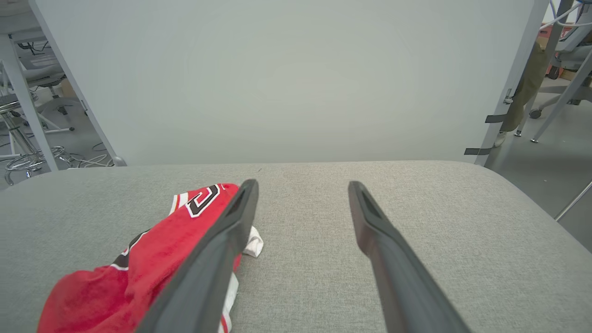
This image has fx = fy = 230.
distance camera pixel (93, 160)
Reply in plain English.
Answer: Pixel (93, 160) lies at roughly 53.3 inches from the camera.
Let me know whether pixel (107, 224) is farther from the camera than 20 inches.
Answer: No.
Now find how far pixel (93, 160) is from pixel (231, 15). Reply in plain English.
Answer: Pixel (231, 15) and pixel (93, 160) sit about 55.9 inches from each other.
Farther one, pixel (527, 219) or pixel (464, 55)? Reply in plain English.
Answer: When pixel (527, 219) and pixel (464, 55) are compared by camera distance, the farther is pixel (464, 55).
